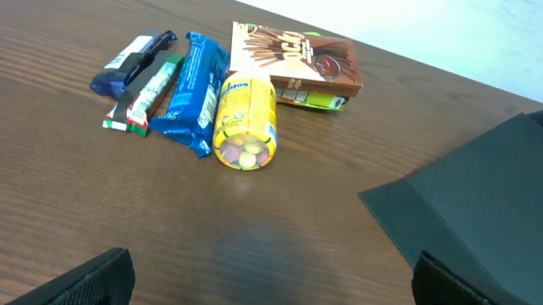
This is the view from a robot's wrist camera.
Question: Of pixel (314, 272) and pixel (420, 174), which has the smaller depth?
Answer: That's pixel (314, 272).

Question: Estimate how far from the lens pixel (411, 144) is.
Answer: 406 mm.

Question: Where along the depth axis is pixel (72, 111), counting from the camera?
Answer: 278 mm.

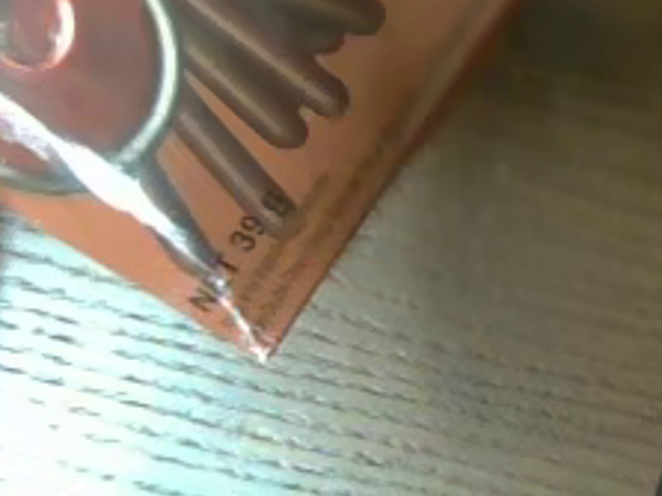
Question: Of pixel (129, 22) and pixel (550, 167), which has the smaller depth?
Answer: That's pixel (129, 22).

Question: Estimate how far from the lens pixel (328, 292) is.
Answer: 150 mm.

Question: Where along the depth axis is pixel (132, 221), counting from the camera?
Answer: 122 mm.

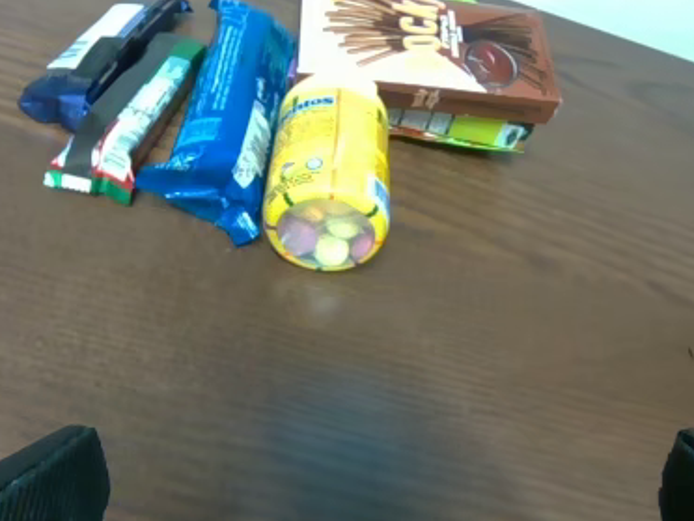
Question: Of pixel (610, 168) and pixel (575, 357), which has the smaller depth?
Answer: That's pixel (575, 357).

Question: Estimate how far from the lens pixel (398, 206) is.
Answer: 337 mm.

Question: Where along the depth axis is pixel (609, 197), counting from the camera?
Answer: 397 mm.

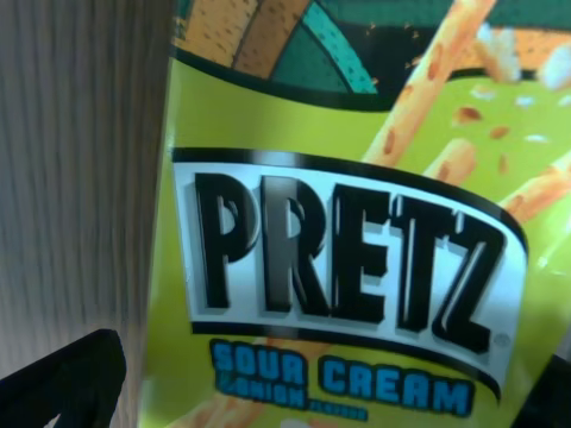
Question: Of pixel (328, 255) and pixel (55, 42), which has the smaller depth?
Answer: That's pixel (328, 255).

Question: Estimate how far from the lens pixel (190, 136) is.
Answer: 70 mm.

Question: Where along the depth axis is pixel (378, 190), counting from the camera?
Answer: 62 mm.

